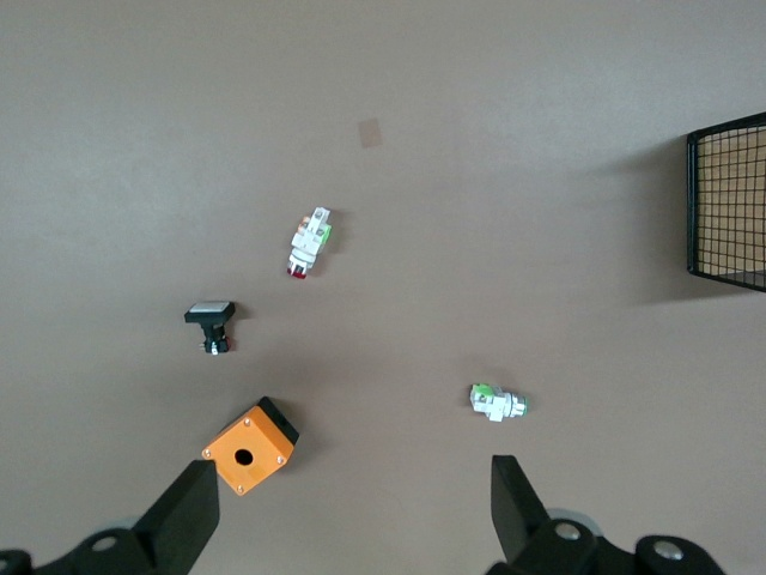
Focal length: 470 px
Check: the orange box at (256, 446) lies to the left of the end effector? yep
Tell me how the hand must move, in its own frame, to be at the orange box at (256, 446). left 14.0 centimeters / down 14.6 centimeters / forward 35.7 centimeters
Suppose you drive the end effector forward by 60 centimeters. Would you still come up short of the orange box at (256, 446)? nope
